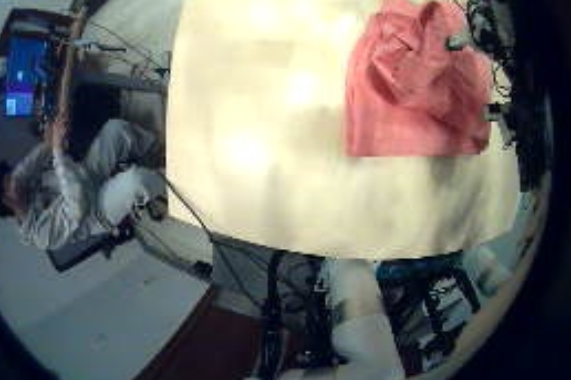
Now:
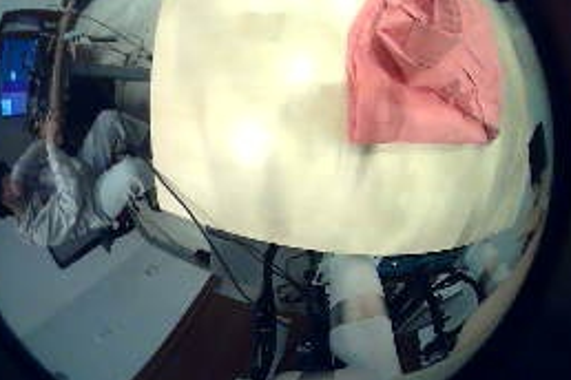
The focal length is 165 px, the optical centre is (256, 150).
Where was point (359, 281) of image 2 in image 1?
[359, 283]
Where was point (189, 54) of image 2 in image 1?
[202, 73]
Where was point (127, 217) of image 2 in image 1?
[127, 225]
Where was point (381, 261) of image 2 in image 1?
[380, 266]
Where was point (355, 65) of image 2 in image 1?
[353, 90]
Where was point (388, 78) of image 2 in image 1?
[382, 101]
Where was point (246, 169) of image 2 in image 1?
[254, 180]
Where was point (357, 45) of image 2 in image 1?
[355, 72]
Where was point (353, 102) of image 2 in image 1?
[349, 122]
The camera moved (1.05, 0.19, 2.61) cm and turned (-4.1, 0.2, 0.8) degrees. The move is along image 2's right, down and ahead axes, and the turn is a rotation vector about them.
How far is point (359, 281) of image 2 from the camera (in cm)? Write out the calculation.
Match in image 1: (359, 283)
Lens distortion: too large to triangulate
Depth by eye ≈ 19.1 cm
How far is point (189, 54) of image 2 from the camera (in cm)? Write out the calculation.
Match in image 1: (202, 73)
Lens distortion: too large to triangulate
Depth by eye ≈ 24.3 cm
